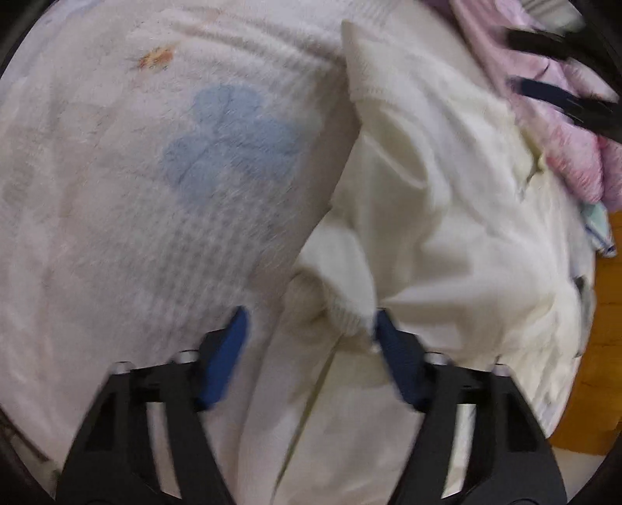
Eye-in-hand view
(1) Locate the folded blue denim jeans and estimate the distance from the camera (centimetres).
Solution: not in view
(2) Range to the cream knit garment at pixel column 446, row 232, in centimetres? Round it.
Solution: 16 centimeters
